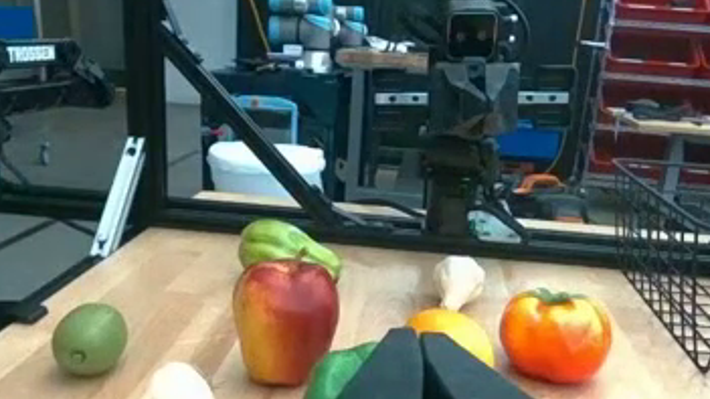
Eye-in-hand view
Q: find the forward offset of the tomato at (555, 325) from the fingertips along the gripper's axis
A: Around 32.6 cm to go.
Q: left or right of the jaws: the tomato at (555, 325)
A: That's right.
